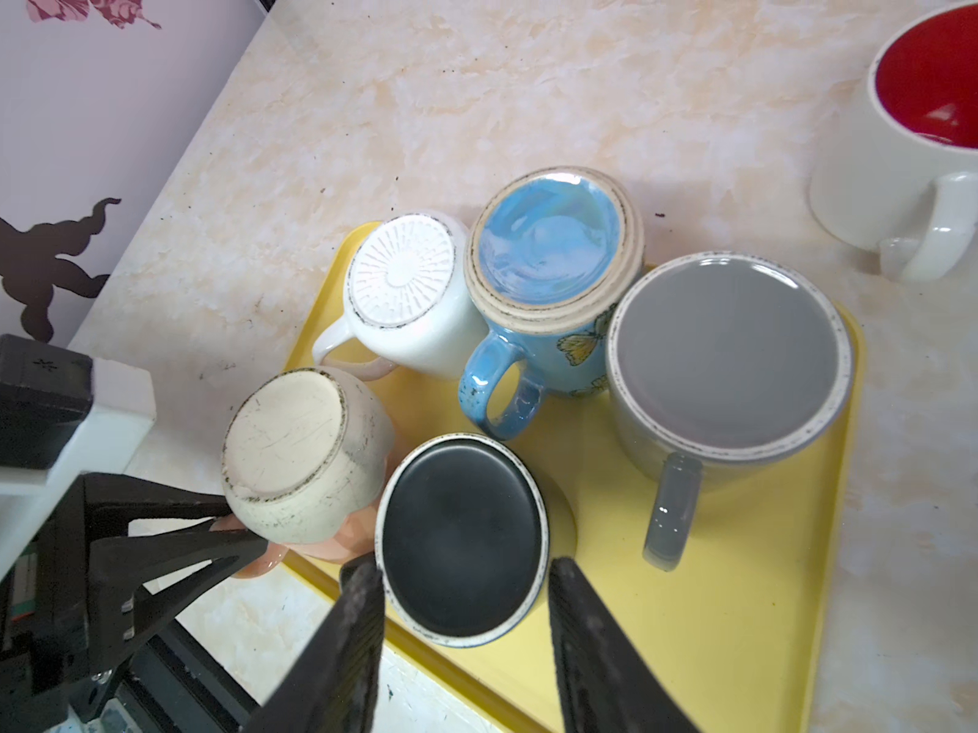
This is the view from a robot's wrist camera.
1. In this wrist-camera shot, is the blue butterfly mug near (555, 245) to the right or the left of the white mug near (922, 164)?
left
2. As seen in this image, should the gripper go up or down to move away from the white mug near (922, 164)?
down
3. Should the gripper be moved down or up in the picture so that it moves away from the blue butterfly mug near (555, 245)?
down
